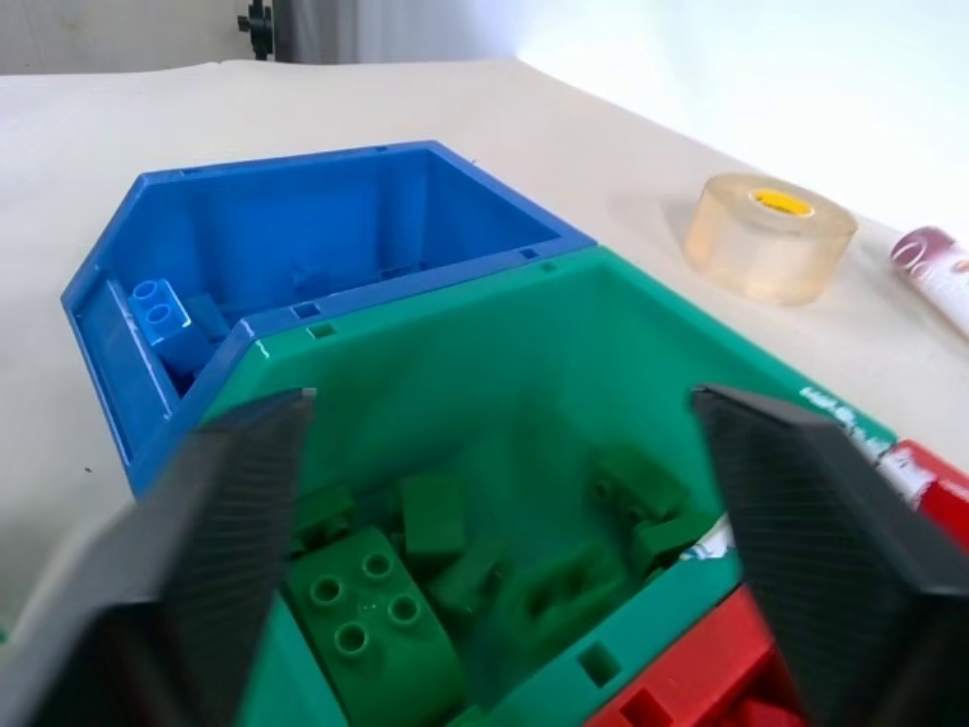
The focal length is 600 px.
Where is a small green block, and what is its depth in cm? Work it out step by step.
Position in the image: (630, 483)
Opposite edges: (600, 456), (670, 516)
Size in the image = √((670 − 600)² + (516 − 456)²) = 92 px
Physical size ≈ 3.7 cm
Depth = focal length × physical size ÷ size in the image = 600 × 3.7 ÷ 92 = 24.1 cm
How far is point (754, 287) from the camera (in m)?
0.409
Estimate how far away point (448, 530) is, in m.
0.203
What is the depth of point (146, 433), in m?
0.188
